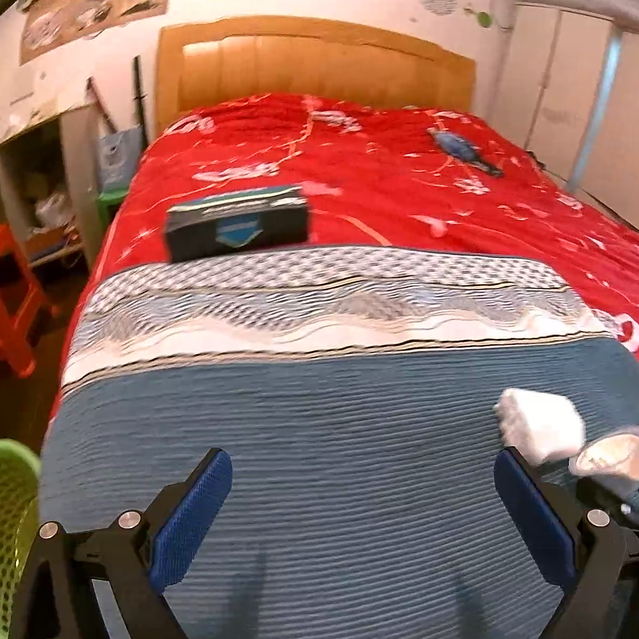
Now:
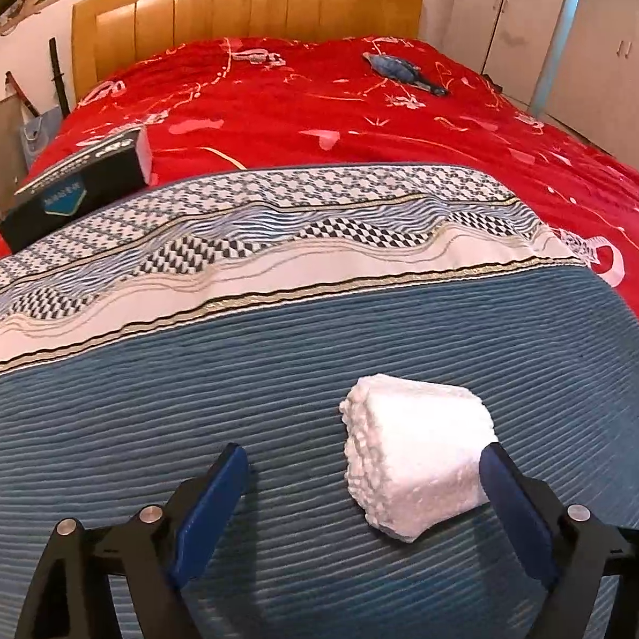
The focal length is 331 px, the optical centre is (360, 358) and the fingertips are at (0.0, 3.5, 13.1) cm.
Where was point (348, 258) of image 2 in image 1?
[478, 325]
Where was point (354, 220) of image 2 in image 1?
[474, 299]
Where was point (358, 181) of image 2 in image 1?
[467, 268]
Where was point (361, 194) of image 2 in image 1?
[472, 279]
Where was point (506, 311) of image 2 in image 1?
[567, 364]
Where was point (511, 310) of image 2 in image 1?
[569, 364]
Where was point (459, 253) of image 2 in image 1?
[537, 327]
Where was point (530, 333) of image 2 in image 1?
[581, 378]
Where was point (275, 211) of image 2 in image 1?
[424, 285]
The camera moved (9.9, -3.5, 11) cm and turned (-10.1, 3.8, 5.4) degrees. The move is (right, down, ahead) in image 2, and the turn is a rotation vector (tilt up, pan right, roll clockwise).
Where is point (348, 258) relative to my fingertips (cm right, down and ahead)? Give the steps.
In image 1: (478, 325)
Lens distortion: too large to triangulate
Depth by eye ≈ 20.3 cm
Right of the camera ≈ -0.7 cm
Down from the camera ≈ -6.3 cm
From the fingertips = (right, down, depth) − fingertips = (-0.7, -6.3, 20.3) − (0.0, 3.5, 13.1) = (-0.7, -9.8, 7.2) cm
Would closing now pinch that exact spot? no
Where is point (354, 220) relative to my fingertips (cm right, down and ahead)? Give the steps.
In image 1: (474, 299)
Lens distortion: too large to triangulate
Depth by eye ≈ 23.2 cm
Right of the camera ≈ -0.4 cm
Down from the camera ≈ -10.3 cm
From the fingertips = (right, down, depth) − fingertips = (-0.4, -10.3, 23.2) − (0.0, 3.5, 13.1) = (-0.4, -13.8, 10.1) cm
Would closing now pinch that exact spot? no
